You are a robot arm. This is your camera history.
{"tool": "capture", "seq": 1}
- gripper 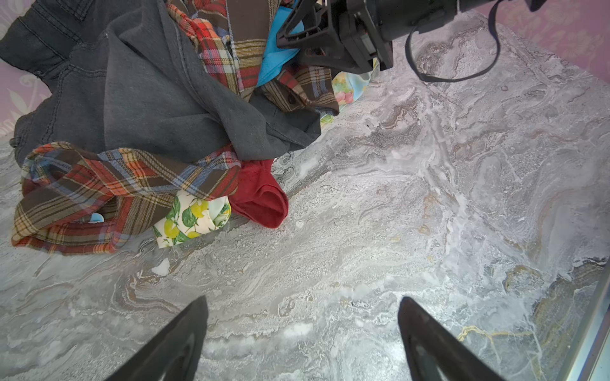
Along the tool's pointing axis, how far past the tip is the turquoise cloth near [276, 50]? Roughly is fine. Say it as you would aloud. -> Two hundred twenty-two millimetres.
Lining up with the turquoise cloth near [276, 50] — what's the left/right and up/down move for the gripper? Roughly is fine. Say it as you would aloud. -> Left twenty-six millimetres, then up one hundred nine millimetres.
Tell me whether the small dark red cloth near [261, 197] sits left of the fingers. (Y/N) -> Y.
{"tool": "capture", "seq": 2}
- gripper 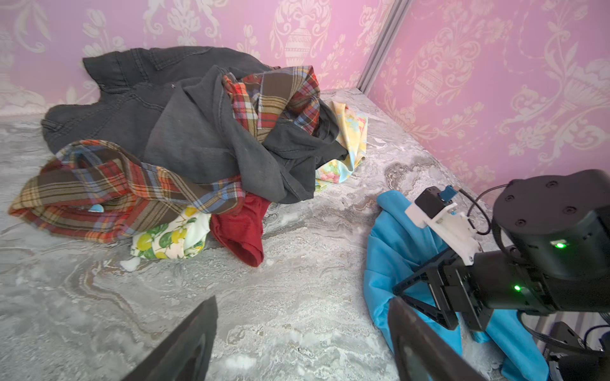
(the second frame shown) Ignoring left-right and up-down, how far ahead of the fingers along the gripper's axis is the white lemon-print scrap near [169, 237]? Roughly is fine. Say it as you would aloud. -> One hundred fifty millimetres.
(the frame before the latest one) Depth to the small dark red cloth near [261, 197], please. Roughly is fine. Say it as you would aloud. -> Two hundred fifty millimetres.
